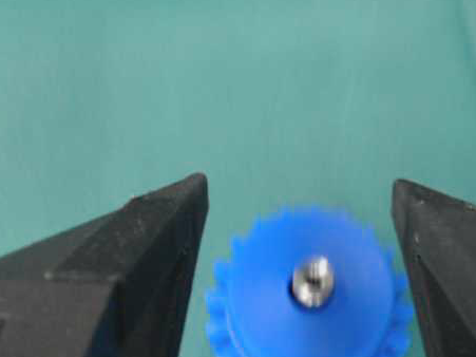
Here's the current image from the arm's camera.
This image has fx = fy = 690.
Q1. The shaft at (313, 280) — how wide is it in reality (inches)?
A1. It's about 0.5 in across.

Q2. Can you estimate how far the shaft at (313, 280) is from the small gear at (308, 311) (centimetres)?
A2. ~0.9 cm

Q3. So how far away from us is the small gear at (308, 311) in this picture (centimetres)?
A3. 19.5 cm or so.

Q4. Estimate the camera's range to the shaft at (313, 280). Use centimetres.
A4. The depth is 19.6 cm.

